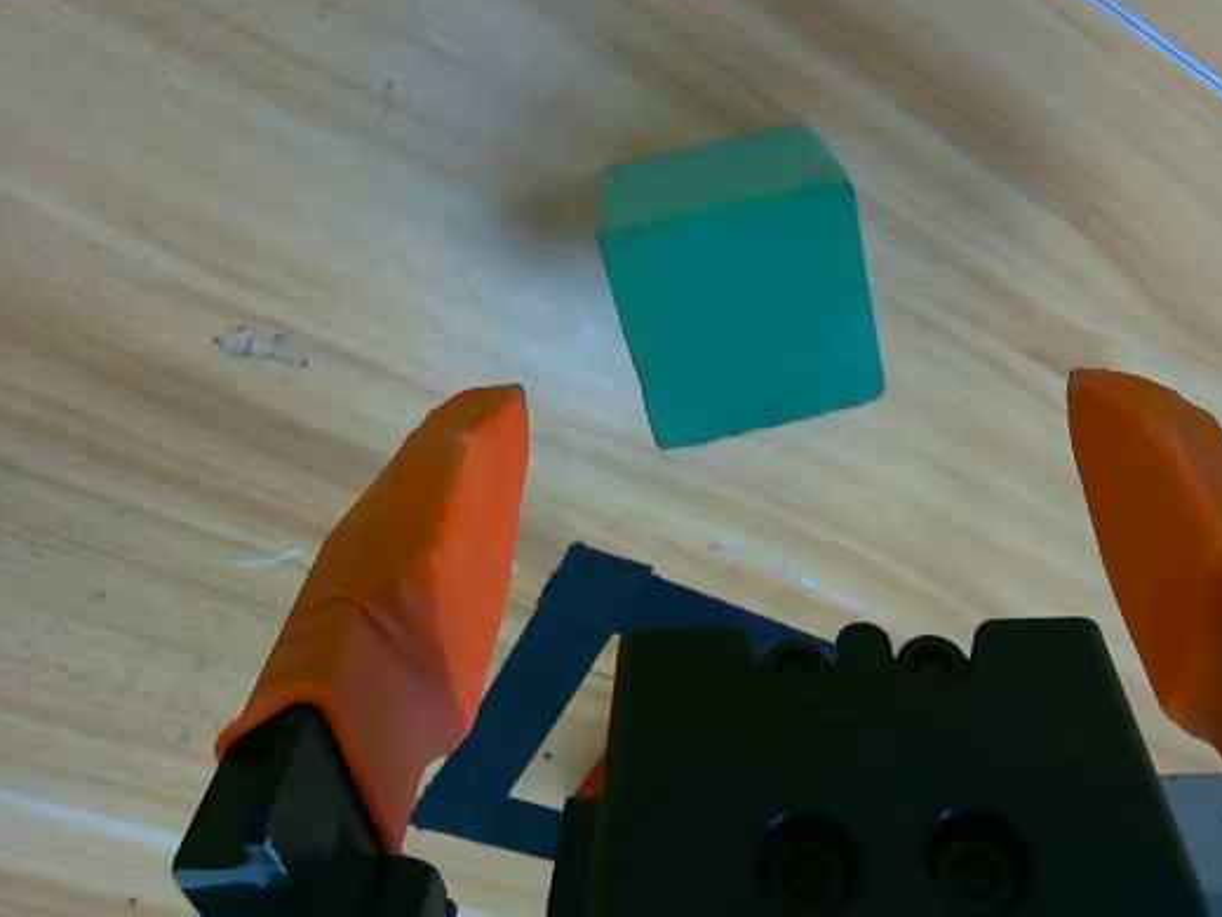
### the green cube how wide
Approx. 0.040 metres

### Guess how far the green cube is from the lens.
Approx. 0.143 metres

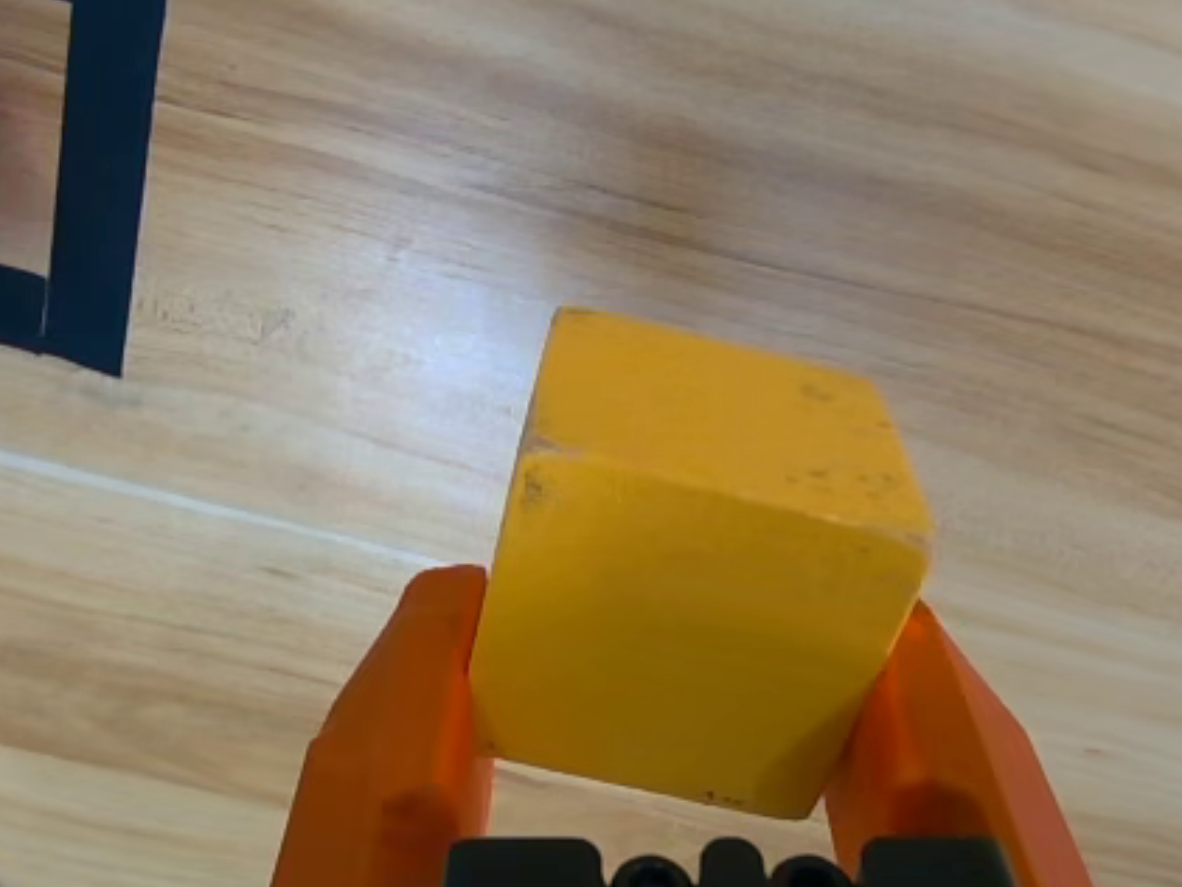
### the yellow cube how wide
Approx. 0.042 metres

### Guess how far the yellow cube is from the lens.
Approx. 0.111 metres

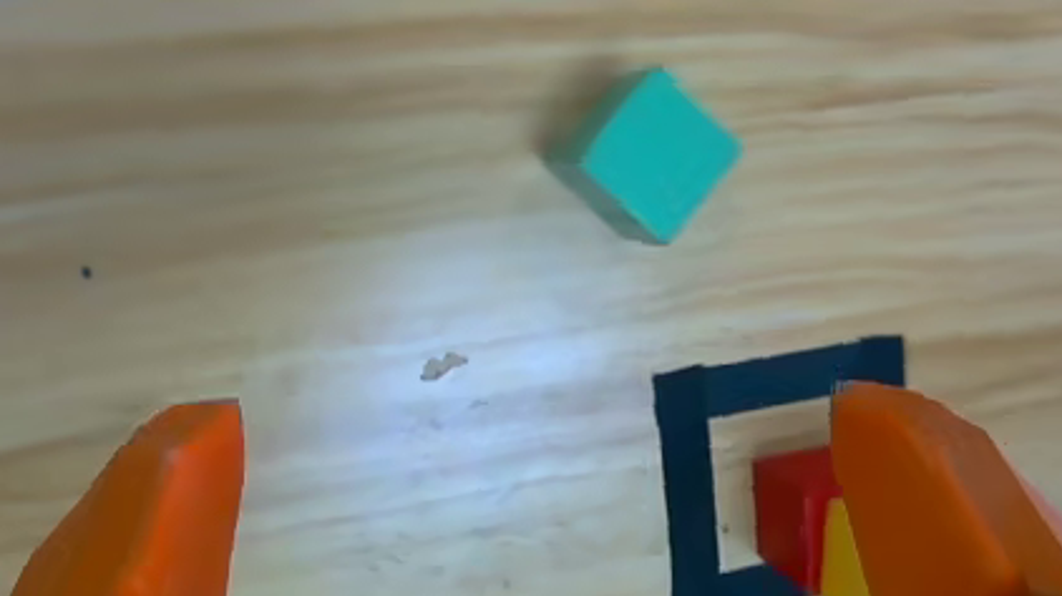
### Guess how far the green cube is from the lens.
Approx. 0.307 metres

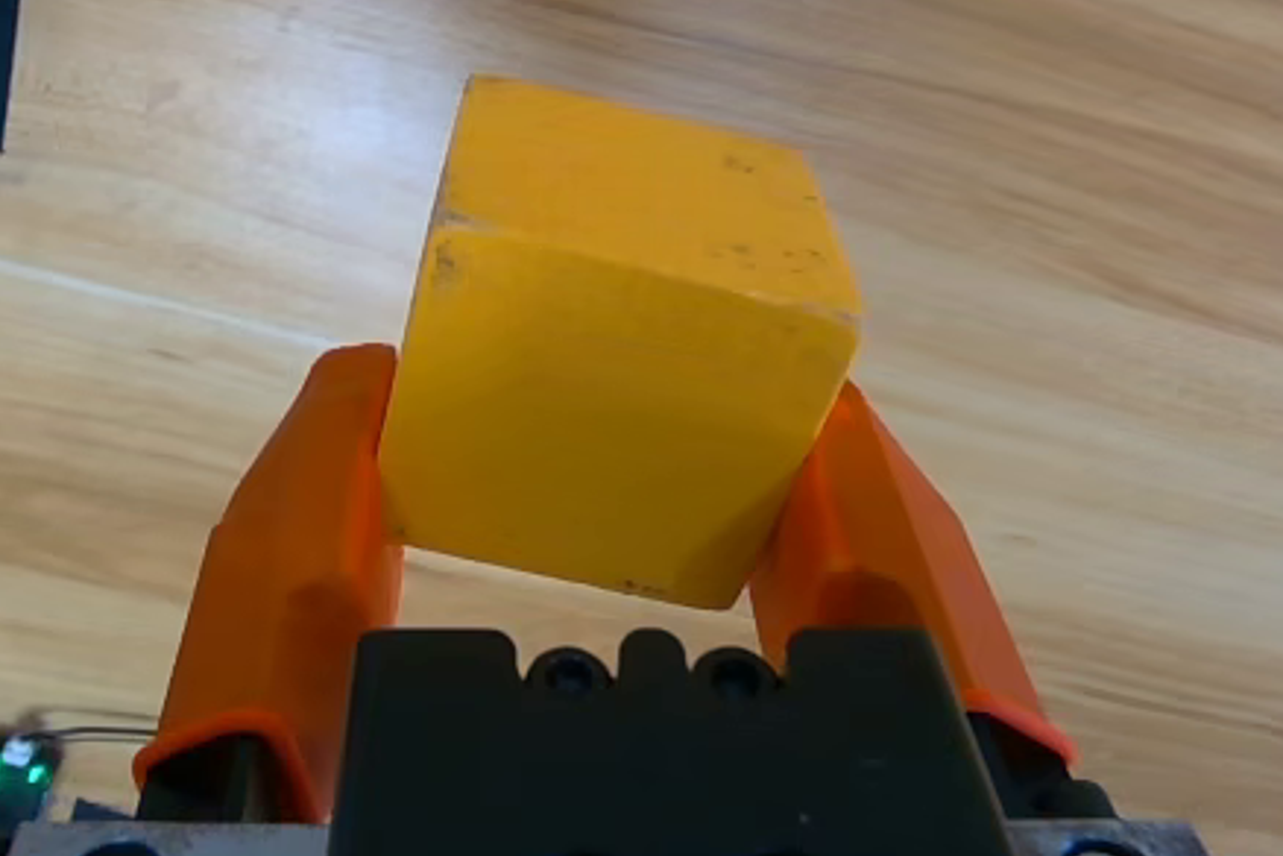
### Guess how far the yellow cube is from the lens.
Approx. 0.111 metres

